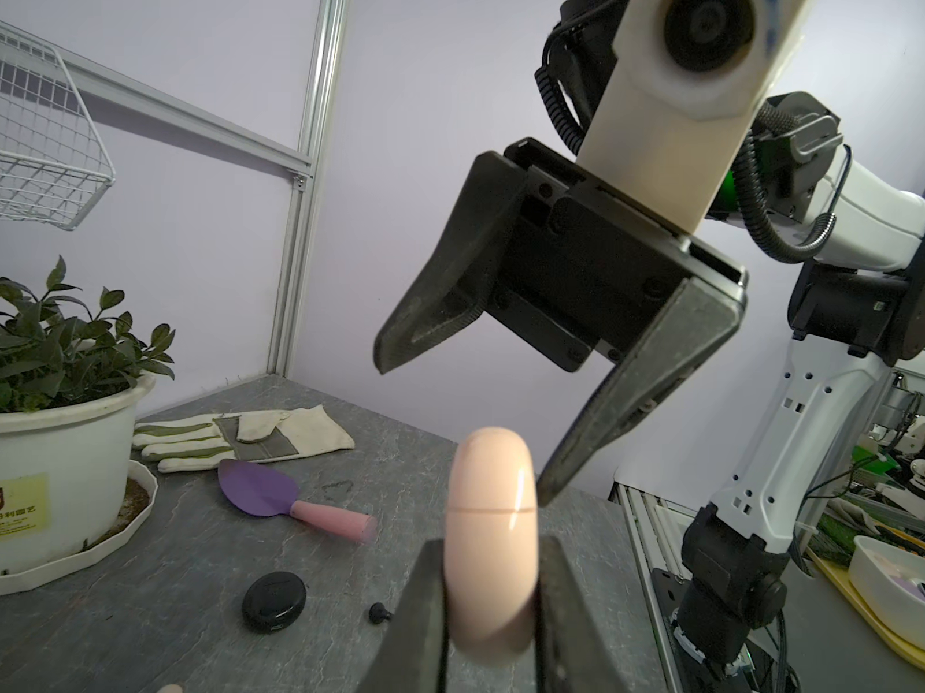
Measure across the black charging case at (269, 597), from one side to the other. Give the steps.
True span ≈ 4.7 cm
Edge pixels: (254, 582), (293, 621)
Apparent span = √((293 - 254)² + (621 - 582)²) = 55 px
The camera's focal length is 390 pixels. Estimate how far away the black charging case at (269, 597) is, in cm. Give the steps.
Depth = focal length × true span / apparent span = 390 × 4.7 / 55 = 33.3 cm
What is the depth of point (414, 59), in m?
0.701
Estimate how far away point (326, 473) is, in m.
0.537
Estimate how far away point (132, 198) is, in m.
0.488
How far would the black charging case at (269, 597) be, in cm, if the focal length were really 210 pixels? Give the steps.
Depth = focal length × true span / apparent span = 210 × 4.7 / 55 = 17.9 cm
